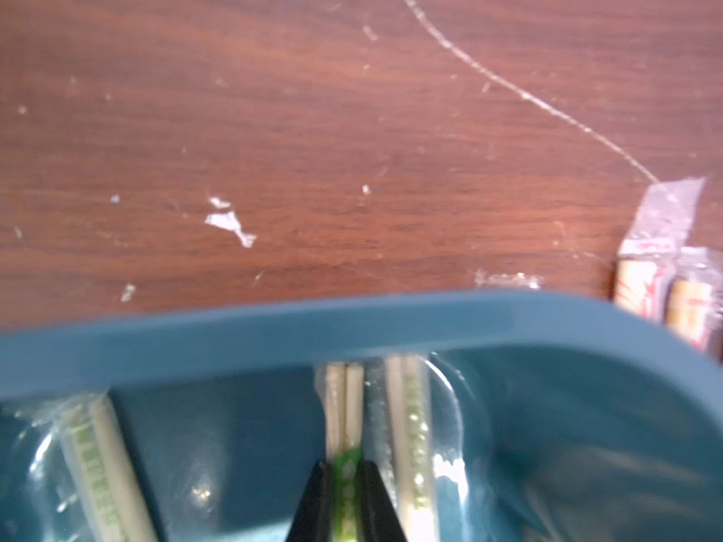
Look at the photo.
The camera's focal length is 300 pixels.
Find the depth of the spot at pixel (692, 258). Its depth is about 118 millimeters.
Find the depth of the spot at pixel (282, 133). Its depth is about 88 millimeters.
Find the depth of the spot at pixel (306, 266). Its depth is about 91 millimeters.
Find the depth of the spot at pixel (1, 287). Its depth is about 74 millimeters.
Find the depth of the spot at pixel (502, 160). Its depth is about 103 millimeters.
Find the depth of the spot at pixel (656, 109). Its depth is about 114 millimeters.
